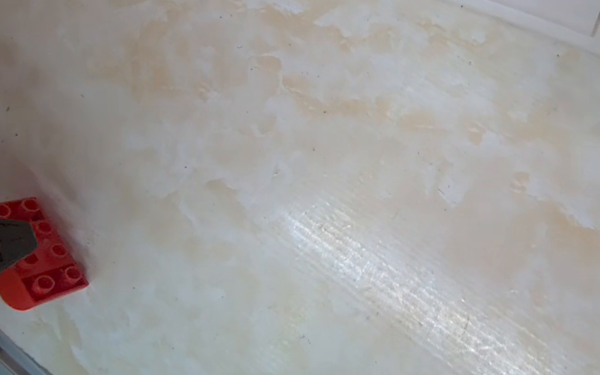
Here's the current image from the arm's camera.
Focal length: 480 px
Between the spot at [424, 373] and the spot at [69, 17], the greater distance from the camera belongs to the spot at [69, 17].
Measured from the camera, the spot at [139, 104] is 30.2 cm away.
The distance between the camera and the spot at [538, 90] comes out to 18.3 cm.
The estimated depth of the spot at [422, 173] from the camera is 21.7 cm.
The spot at [191, 55] appears at a camera distance of 27.8 cm.
The estimated distance from the spot at [67, 272] to the spot at [538, 90] is 29.1 cm.
The estimated distance from the spot at [422, 173] to the spot at [139, 104] is 17.0 cm.
Looking through the camera, the spot at [67, 272] is about 33.7 cm away.
